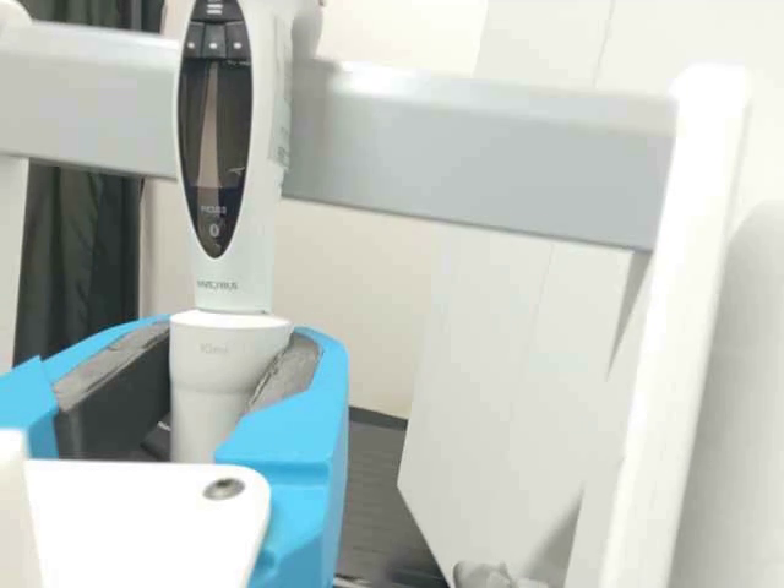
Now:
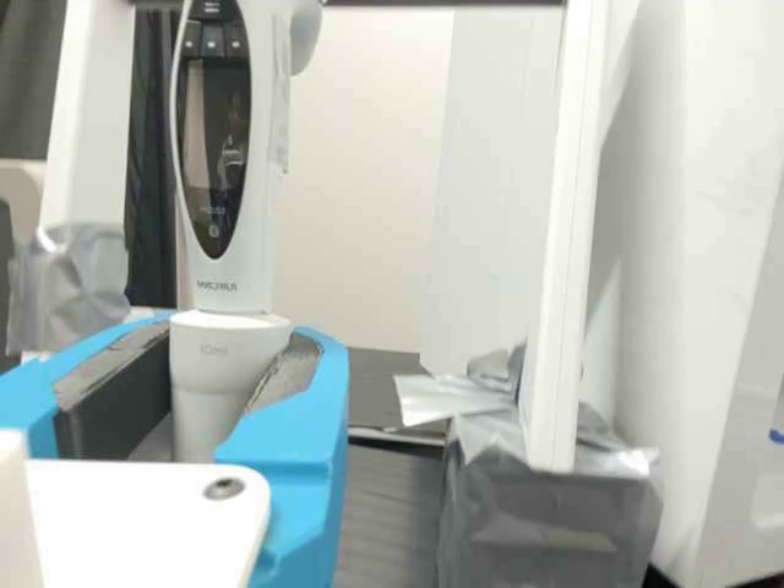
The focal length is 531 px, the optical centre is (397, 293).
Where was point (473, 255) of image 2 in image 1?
[475, 404]
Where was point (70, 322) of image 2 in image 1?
out of view
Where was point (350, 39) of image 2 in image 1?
[348, 45]
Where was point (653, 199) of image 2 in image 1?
[738, 502]
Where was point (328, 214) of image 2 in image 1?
[312, 237]
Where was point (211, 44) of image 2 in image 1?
moved
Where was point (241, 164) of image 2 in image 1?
moved
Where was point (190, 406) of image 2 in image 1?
moved
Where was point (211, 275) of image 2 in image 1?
moved
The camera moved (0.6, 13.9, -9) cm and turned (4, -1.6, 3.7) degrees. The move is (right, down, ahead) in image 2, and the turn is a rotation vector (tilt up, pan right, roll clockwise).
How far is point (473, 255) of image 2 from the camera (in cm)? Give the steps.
Same point in image 1: (475, 404)
Lens distortion: small
Corrected for the turn = (475, 404) rotated by (-4, 1.6, -3.7) degrees = (500, 438)
Shift in y = 438 - 255 = 183 px
Pixels from centre = 438 - 293 = 145 px
Depth = (focal length * move down - pixels from centre * move ahead) / shift = (531 * 13.9 - 145 * (-9)) / 183 = (7380.9 - (-1305)) / 183 = 8685.9 / 183 = 47.5 cm
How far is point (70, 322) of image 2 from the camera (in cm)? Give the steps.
Same point in image 1: out of view, so can't triangulate
Depth by eye ≈ 29.2 cm
